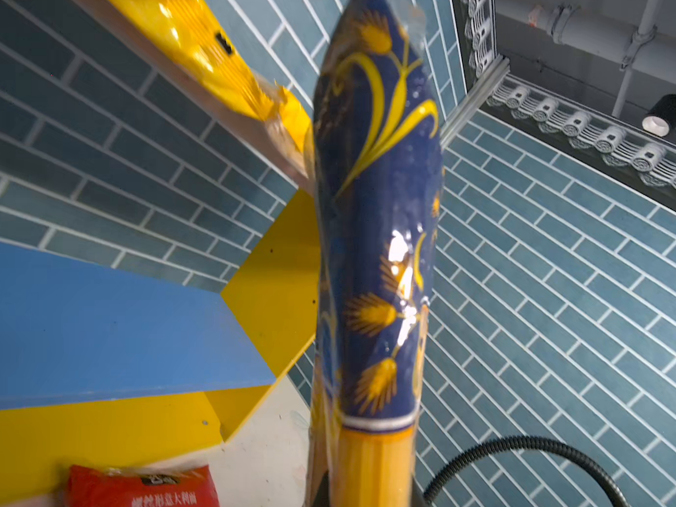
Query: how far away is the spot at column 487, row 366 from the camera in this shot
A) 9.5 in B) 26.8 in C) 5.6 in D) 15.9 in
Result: B) 26.8 in
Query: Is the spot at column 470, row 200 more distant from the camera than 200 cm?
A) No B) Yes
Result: A) No
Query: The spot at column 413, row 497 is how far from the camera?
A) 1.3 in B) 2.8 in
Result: B) 2.8 in
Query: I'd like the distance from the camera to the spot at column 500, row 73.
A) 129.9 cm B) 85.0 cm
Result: B) 85.0 cm
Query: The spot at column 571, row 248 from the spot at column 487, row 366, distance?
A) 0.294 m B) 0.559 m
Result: A) 0.294 m
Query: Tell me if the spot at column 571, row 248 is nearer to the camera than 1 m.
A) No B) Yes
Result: B) Yes
